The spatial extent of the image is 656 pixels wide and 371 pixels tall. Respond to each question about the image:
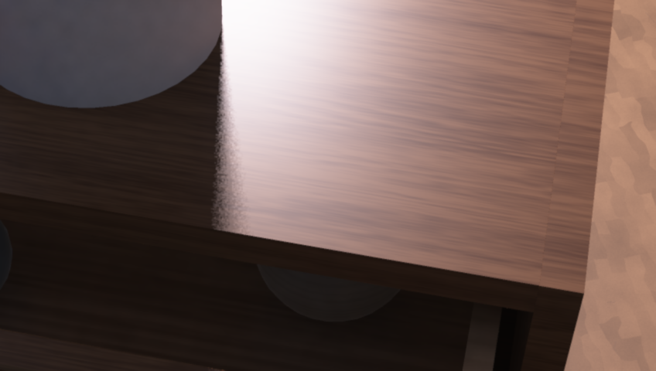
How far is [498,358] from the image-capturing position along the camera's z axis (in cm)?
49.3

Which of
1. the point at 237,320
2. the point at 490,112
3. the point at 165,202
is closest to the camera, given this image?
the point at 165,202

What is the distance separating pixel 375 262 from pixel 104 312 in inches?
6.44

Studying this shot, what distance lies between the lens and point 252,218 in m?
0.372

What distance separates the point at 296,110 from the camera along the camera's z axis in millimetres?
399

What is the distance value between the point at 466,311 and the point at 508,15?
0.122m

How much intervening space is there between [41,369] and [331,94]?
0.115 m

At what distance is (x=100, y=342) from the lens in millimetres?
490

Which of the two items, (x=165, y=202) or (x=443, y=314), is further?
(x=443, y=314)

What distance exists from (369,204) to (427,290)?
2.8 cm

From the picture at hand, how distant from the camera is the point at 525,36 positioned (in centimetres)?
42.3

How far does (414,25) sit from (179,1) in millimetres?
78

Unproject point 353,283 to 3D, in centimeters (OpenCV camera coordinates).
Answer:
(0.9, 3.2, 46.3)

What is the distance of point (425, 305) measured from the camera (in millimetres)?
504

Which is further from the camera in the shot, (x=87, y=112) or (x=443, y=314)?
(x=443, y=314)

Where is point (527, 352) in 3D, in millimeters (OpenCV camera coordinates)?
(54, 45, 379)

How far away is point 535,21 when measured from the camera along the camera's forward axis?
428mm

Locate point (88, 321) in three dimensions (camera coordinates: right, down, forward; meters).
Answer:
(-0.085, 0.048, 0.496)

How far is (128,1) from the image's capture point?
373 millimetres

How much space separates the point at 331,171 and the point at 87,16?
7.8 cm

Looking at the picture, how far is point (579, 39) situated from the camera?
1.383 feet

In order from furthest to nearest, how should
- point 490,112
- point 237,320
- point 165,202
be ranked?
point 237,320, point 490,112, point 165,202

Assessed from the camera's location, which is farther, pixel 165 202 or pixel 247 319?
pixel 247 319
